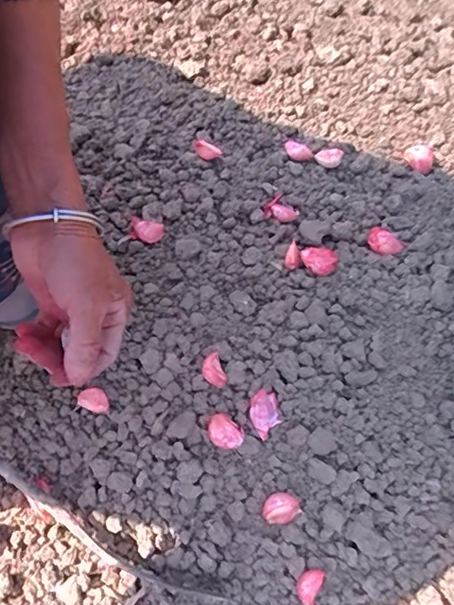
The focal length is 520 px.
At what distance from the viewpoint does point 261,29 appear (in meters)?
0.64

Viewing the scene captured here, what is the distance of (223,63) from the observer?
0.61 meters

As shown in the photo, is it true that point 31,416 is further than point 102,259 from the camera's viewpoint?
Yes

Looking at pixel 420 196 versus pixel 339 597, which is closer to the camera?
pixel 339 597

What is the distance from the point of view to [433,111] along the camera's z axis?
585 mm

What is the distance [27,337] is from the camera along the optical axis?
0.37 meters

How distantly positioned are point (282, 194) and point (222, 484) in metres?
0.29

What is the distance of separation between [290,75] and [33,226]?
15.69 inches

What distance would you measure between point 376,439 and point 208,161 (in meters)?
0.31

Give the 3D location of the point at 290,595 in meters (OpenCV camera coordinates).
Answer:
(0.047, 0.217, 0.393)

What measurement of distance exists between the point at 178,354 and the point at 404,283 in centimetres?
22.1

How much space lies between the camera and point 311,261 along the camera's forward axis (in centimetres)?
48.2

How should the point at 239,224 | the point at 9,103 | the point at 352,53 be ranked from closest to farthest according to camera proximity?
1. the point at 9,103
2. the point at 239,224
3. the point at 352,53

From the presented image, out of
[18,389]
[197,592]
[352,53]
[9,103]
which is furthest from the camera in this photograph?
[352,53]

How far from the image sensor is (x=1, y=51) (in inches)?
12.27

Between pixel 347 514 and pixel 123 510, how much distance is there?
17.5 centimetres

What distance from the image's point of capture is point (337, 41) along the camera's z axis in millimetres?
633

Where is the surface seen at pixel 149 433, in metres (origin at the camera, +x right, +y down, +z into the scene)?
(-0.065, 0.110, 0.435)

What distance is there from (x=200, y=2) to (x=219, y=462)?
1.878ft

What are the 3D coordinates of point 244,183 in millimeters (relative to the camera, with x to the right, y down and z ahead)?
(17, -123, 533)

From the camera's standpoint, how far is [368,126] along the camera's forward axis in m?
0.57

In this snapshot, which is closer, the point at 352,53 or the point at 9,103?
the point at 9,103

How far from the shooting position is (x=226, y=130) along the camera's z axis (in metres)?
0.56
